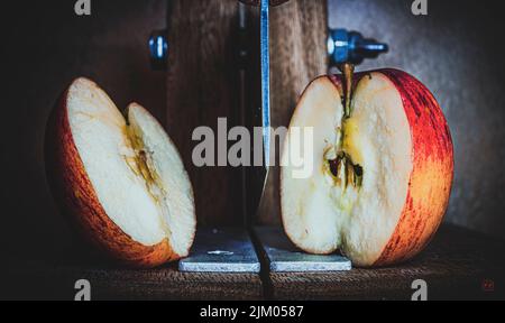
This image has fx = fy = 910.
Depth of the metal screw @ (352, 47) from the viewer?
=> Approx. 40.4 centimetres
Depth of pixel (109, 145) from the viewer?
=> Approx. 31.2 centimetres
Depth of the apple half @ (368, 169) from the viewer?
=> Approx. 31.4 centimetres
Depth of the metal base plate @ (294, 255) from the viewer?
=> Approx. 31.9 centimetres
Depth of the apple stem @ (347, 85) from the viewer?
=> Approx. 32.8 centimetres
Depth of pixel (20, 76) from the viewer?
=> Approx. 44.6 centimetres
